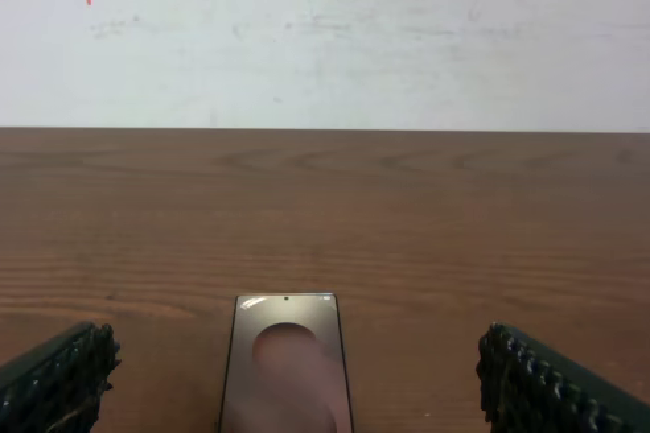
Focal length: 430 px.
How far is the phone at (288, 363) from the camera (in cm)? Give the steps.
Physical size: about 7.8 cm
Edge pixels: (227, 363), (344, 363)
Size in the image = 344 - 227 = 117 px
Depth = focal length * physical size / size in the image = 430 * 7.8 / 117 = 28.7 cm
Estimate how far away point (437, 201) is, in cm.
47.1
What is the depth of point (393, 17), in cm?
55.1
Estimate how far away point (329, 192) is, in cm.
47.7
